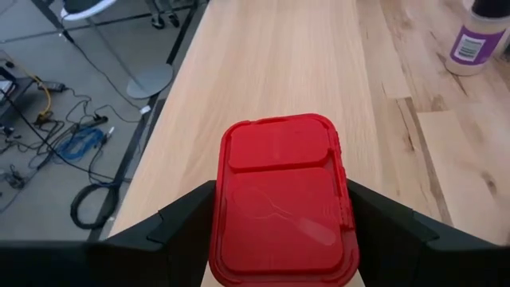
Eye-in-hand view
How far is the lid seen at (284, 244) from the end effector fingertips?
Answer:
3.3 cm
